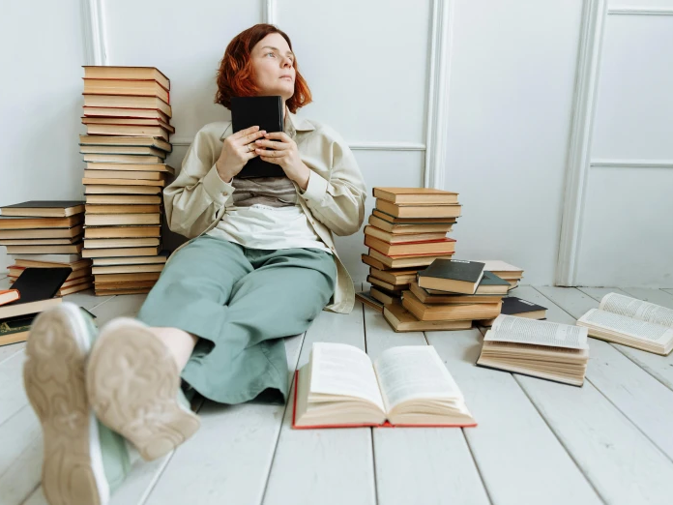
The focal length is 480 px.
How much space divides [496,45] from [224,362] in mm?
1744

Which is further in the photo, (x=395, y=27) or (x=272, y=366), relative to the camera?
(x=395, y=27)

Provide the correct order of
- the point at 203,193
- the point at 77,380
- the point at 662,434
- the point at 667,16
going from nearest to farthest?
the point at 77,380 → the point at 662,434 → the point at 203,193 → the point at 667,16

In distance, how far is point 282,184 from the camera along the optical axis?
1.77m

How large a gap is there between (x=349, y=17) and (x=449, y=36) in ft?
1.39

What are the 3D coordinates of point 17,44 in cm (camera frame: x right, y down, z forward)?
(-133, -87, 206)

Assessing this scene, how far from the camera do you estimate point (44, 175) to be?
84.9 inches

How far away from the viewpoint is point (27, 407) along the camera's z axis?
3.52 feet

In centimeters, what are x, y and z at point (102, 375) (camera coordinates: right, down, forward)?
(-33, 17, 69)

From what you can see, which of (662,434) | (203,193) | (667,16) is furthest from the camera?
(667,16)

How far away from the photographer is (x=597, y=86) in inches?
79.5

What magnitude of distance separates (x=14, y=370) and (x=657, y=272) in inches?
96.7

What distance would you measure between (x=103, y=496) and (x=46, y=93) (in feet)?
6.35

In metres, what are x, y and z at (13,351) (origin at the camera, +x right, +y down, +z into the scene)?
(-0.90, 0.28, 1.38)

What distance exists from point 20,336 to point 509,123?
196 centimetres

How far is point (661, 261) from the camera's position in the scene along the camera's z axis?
214 centimetres

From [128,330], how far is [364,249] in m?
1.56

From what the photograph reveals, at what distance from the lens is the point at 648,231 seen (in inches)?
83.6

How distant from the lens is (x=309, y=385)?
99 centimetres

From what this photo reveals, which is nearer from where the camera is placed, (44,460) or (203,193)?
(44,460)

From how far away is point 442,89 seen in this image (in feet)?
6.68

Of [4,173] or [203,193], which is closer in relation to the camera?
[203,193]

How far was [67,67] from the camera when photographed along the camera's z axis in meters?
2.07
